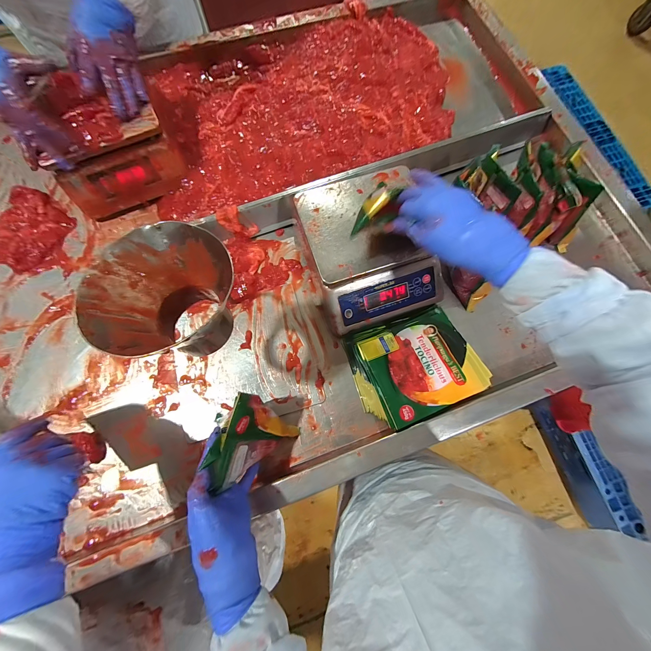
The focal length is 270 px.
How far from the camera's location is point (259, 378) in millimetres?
511

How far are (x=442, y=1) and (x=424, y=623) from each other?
4.194 ft

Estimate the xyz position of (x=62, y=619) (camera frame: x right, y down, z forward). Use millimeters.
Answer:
(-239, 268, 249)

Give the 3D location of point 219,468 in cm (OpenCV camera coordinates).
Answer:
(-13.6, 18.2, 35.0)

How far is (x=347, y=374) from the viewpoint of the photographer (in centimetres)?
51.4

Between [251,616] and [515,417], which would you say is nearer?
[251,616]

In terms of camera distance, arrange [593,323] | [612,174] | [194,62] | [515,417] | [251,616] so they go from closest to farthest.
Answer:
[593,323] < [251,616] < [612,174] < [194,62] < [515,417]

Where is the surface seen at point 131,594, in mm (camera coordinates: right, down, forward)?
(-341, 474, 483)

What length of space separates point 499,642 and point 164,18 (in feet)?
3.859

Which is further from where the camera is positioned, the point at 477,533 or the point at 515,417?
the point at 515,417

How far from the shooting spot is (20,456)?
0.927ft

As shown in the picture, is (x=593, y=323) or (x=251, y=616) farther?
(x=251, y=616)

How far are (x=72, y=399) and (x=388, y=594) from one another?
0.587 meters

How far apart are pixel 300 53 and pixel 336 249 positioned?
60.7cm

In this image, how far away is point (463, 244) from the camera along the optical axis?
0.317 m

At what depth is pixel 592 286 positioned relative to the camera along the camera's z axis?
257 mm

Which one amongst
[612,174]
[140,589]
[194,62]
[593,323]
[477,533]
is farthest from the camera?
[194,62]

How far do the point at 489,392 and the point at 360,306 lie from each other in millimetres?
264

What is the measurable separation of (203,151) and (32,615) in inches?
29.39

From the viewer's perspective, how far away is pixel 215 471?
348 mm

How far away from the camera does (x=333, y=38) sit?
69.1cm

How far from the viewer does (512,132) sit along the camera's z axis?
682 mm

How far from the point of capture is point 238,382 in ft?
1.671
